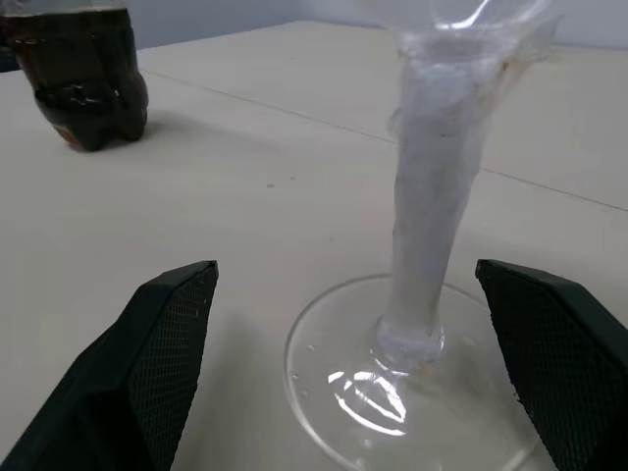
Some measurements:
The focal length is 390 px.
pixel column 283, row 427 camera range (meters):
0.096
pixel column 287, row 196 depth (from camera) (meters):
0.190
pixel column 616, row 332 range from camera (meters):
0.063
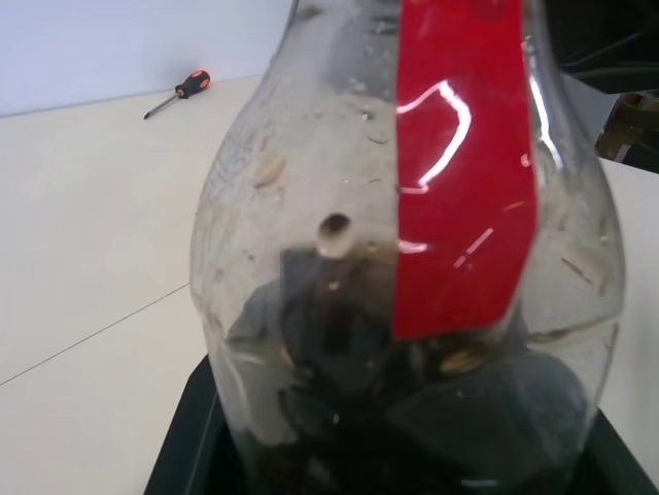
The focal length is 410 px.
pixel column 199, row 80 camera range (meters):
0.592
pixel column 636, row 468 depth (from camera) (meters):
0.061
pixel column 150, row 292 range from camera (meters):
0.261
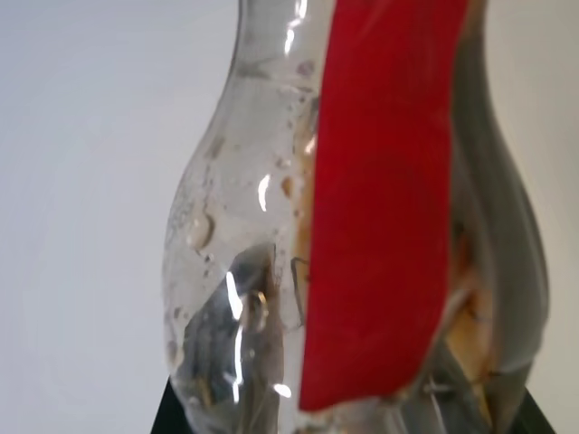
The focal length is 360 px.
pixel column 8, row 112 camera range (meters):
0.299
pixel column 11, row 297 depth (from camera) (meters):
0.295
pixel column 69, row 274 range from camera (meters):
0.293
